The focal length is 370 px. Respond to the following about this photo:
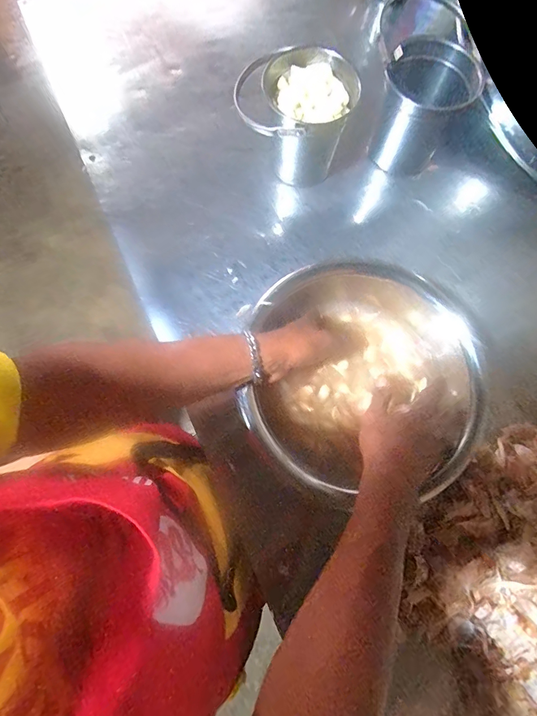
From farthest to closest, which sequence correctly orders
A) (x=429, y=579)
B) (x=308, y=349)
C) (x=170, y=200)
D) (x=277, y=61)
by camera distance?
1. (x=170, y=200)
2. (x=277, y=61)
3. (x=429, y=579)
4. (x=308, y=349)

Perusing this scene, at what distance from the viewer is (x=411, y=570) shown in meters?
0.451

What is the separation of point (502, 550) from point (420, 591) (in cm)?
11.0

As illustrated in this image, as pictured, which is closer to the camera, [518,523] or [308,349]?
[308,349]

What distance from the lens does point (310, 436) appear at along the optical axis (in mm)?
474

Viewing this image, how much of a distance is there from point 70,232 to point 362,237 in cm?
126.9

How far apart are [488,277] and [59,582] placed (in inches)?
26.30

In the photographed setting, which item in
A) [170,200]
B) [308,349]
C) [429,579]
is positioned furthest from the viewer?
[170,200]

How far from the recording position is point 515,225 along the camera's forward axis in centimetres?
60.2

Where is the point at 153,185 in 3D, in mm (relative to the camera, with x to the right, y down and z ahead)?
(-188, -281, 602)

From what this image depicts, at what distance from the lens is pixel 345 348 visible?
1.654 ft

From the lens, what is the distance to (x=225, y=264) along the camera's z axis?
0.571 m

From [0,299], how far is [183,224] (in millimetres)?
1232

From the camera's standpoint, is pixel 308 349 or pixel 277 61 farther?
pixel 277 61

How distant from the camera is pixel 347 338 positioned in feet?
1.669

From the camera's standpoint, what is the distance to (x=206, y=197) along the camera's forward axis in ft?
1.986

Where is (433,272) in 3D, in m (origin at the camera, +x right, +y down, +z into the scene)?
(0.276, -0.142, 0.617)

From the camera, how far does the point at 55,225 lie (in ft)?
4.694

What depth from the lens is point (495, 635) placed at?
0.421 meters

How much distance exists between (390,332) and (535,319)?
24.3cm

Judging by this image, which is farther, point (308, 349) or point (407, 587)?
point (407, 587)

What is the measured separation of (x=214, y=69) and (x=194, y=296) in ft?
1.410

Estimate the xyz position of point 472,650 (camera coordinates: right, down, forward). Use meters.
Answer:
(0.238, 0.341, 0.430)
